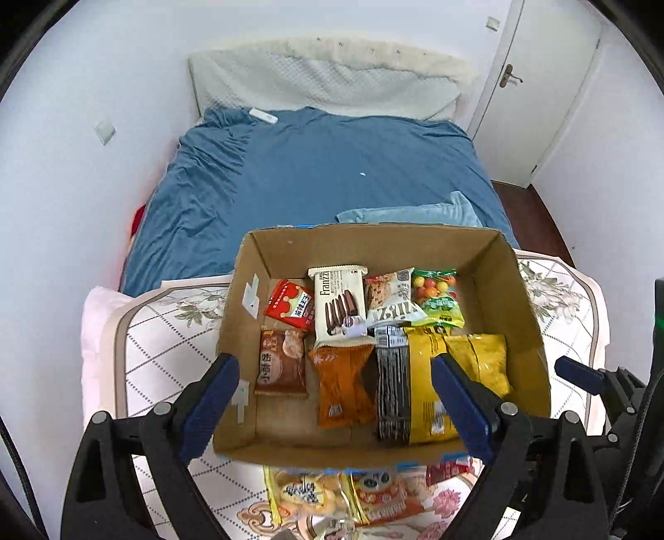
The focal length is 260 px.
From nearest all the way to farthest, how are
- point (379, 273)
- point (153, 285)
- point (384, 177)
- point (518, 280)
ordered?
1. point (518, 280)
2. point (379, 273)
3. point (153, 285)
4. point (384, 177)

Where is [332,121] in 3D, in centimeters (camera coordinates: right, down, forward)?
(-0.3, -81.5, 116.9)

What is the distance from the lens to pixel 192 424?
0.210 feet

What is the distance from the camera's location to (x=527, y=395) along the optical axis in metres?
0.200

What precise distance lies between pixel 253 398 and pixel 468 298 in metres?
0.319

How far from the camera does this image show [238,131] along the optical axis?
106.5 centimetres

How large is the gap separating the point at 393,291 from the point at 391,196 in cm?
76.2

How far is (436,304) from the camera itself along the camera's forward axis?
0.305 m

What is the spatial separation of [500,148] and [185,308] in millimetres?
1956

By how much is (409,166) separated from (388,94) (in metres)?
0.511

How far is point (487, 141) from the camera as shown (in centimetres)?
130.9

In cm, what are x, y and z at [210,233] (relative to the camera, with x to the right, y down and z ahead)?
(-41.5, -14.8, 78.8)

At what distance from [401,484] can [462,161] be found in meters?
1.269

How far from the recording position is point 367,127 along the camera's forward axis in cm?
115.8

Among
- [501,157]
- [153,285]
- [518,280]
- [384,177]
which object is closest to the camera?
[518,280]

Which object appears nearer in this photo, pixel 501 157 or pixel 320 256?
pixel 320 256

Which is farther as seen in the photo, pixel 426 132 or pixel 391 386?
pixel 426 132

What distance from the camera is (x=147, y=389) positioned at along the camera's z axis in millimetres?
252

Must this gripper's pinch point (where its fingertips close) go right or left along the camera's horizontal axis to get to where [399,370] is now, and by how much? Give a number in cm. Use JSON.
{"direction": "right", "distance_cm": 7.4}

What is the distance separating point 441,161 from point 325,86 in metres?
0.721

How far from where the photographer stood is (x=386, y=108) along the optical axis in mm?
1187

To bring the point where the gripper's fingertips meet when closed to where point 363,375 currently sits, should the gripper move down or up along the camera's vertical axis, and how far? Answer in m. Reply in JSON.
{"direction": "down", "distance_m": 0.077}

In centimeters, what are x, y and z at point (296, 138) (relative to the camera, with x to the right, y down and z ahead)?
(-17.4, -66.5, 109.7)

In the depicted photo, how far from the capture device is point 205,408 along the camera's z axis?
0.074m

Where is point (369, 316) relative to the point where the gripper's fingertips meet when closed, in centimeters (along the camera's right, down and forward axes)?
(4.4, 1.3, 17.7)

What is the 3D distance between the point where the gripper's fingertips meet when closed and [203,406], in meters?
0.074
